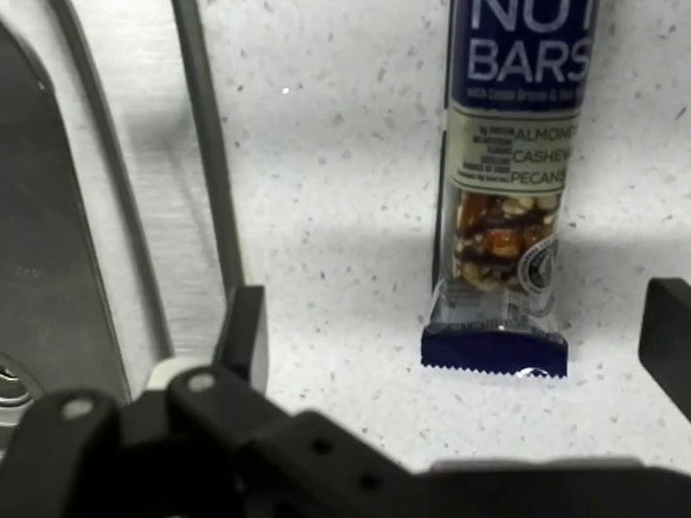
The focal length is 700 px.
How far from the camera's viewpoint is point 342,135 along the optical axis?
20.5 centimetres

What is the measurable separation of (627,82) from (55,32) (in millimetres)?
161

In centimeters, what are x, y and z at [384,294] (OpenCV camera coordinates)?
(1.3, 1.2, 23.3)

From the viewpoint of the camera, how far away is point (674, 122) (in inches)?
7.80

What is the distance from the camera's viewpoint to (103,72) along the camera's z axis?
19.6 centimetres

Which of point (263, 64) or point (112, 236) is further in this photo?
point (112, 236)

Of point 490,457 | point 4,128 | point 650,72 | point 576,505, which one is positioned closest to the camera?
point 576,505

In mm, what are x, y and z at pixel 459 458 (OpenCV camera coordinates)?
(43, 75, 269)

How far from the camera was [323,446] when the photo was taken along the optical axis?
0.310 ft

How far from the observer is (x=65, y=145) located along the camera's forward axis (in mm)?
217

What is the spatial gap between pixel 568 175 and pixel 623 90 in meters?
0.028

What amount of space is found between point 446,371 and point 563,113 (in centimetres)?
10.5

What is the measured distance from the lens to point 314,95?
199 millimetres

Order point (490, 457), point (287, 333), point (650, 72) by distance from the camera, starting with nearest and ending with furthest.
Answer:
point (650, 72), point (287, 333), point (490, 457)

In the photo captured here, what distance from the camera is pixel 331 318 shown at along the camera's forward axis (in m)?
0.239

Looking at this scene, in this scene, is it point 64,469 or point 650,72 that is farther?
point 650,72

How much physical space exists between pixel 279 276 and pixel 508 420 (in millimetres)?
100

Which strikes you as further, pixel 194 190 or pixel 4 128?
pixel 4 128

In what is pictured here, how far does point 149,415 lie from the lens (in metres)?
0.115

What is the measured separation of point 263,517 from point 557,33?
0.130 meters

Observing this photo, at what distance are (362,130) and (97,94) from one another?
78 millimetres

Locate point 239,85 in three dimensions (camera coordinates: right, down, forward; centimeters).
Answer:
(-3.1, -5.0, 19.9)

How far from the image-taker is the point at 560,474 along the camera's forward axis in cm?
9.6
